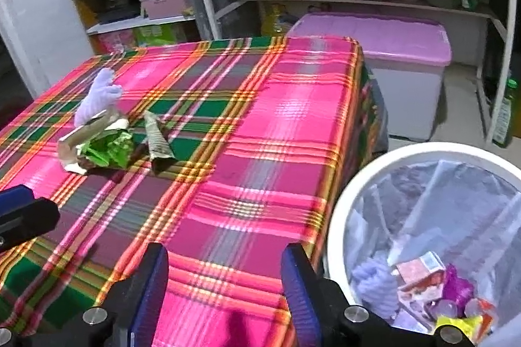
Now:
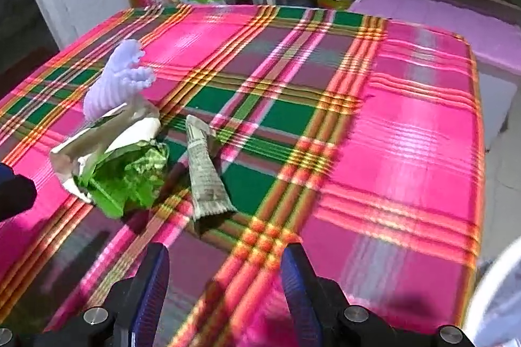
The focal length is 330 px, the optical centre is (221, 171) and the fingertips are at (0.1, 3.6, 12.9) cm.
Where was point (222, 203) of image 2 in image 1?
[168, 154]
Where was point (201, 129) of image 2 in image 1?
[154, 118]
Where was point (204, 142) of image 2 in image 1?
[156, 124]
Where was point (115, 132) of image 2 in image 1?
[99, 129]
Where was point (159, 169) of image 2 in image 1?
[129, 140]
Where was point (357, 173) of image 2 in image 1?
[252, 130]
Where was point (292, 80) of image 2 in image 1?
[215, 87]
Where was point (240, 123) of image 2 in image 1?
[180, 116]
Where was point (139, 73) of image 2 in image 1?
[114, 88]
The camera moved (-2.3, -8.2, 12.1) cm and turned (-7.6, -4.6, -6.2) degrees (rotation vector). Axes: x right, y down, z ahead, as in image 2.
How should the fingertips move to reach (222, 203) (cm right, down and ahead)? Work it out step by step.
Match in image 1: (168, 154)
Lens distortion: small
Corrected for the turn = (168, 154) rotated by (7.6, 4.6, 6.2) degrees = (199, 106)
Parallax in y = 106 - 203 = -97 px
Pixels from centre = 106 - 171 = -65 px
Depth = (focal length * move down - pixels from centre * move ahead) / parallax = (330 * (-8.2) - (-65) * 12.1) / (-97) = (-2706 - (-786.5)) / (-97) = -1919.5 / (-97) = 19.8 cm
Right of the camera = (x - centre x) * depth / focal length = (222 - 221) * 19.8 / 330 = 0.1 cm
Down from the camera = (y - centre y) * depth / focal length = (203 - 171) * 19.8 / 330 = 1.9 cm
Offset = (right, down, depth) - fingertips = (0.1, 1.9, 19.8) - (0.1, 3.6, 12.9) = (0.0, -1.7, 6.9) cm
Between the fingers? no
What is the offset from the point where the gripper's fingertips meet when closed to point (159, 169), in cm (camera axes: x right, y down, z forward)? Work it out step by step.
Match in image 1: (129, 140)
Lens distortion: small
Corrected for the turn = (129, 140) rotated by (7.6, 4.6, 6.2) degrees = (161, 88)
Parallax in y = 88 - 169 = -81 px
Pixels from centre = 88 - 171 = -83 px
Depth = (focal length * move down - pixels from centre * move ahead) / parallax = (330 * (-8.2) - (-83) * 12.1) / (-81) = (-2706 - (-1004.3)) / (-81) = -1701.7 / (-81) = 21.0 cm
Right of the camera = (x - centre x) * depth / focal length = (159 - 221) * 21.0 / 330 = -3.9 cm
Down from the camera = (y - centre y) * depth / focal length = (169 - 171) * 21.0 / 330 = -0.1 cm
Offset = (right, down, depth) - fingertips = (-3.9, -0.1, 21.0) - (0.1, 3.6, 12.9) = (-4.0, -3.7, 8.1) cm
Between the fingers? no
